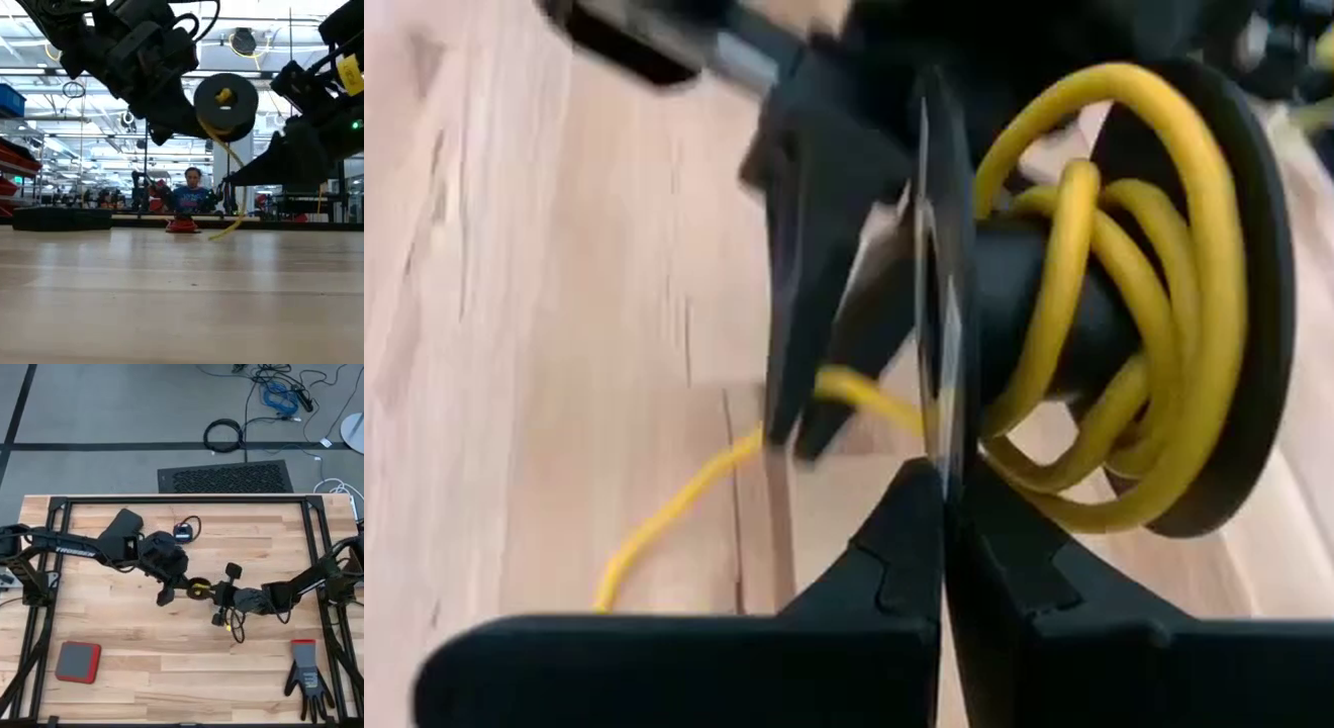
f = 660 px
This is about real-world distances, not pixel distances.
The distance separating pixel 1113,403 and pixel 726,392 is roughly 6.5in.
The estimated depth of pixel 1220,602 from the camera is 9.4in.
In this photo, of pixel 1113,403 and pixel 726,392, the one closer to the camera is pixel 1113,403.
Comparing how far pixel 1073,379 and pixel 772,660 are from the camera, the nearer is pixel 772,660.
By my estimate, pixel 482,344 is 9.2in from the camera.
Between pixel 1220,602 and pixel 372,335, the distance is 12.5in.
